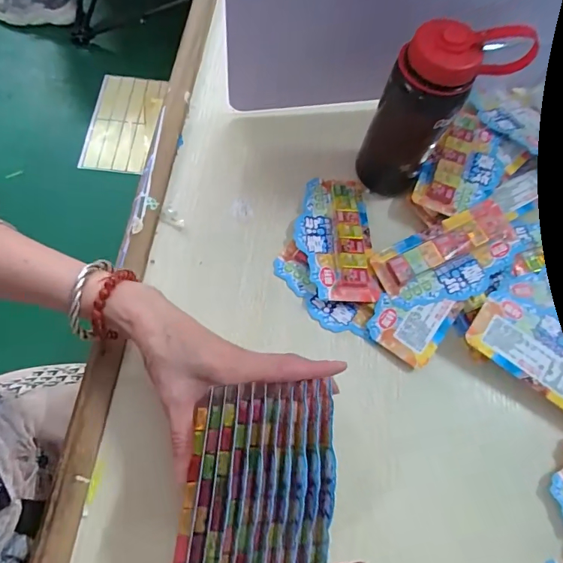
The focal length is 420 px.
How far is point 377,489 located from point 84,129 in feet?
4.131

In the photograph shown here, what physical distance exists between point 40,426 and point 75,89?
4.025 ft

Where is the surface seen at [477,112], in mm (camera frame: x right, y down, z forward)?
(225, -193, 483)

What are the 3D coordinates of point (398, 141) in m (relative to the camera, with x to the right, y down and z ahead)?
(0.112, -0.134, 0.405)

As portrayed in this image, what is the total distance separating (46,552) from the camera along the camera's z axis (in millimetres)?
308

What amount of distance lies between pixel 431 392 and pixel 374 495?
10.6 centimetres

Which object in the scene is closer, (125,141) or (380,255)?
(380,255)

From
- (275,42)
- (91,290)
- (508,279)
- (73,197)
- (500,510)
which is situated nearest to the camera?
(91,290)

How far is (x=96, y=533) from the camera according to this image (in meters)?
0.328

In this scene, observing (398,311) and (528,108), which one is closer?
(398,311)

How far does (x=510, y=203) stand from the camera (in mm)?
450

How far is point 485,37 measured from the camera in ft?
1.017

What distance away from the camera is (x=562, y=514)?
0.354 metres

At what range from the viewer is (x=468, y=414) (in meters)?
0.391

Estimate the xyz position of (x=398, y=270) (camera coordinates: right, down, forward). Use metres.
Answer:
(0.113, -0.011, 0.408)

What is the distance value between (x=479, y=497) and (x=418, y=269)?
0.209 m

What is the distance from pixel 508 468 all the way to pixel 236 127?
1.435ft

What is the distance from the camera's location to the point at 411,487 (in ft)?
1.240

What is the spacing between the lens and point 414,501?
14.71 inches

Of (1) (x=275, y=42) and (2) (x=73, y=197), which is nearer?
(1) (x=275, y=42)

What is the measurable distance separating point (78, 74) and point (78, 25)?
0.197 metres

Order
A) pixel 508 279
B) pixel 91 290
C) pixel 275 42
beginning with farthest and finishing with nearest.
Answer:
1. pixel 275 42
2. pixel 508 279
3. pixel 91 290

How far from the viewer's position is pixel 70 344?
0.529 meters
